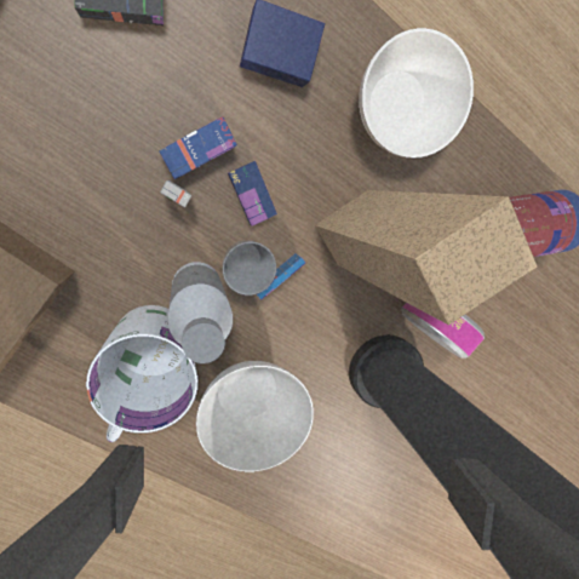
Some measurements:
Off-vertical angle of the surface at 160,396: 3°
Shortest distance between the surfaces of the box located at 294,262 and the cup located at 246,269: 0.3 inches
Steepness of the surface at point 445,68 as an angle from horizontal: 60°
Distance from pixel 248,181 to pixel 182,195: 3.1 inches
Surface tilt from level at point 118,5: 1°
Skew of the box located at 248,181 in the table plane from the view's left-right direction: 68°
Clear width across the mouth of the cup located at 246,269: 2.0 inches
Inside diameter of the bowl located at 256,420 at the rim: 4.7 inches
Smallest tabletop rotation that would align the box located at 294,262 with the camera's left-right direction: 37°
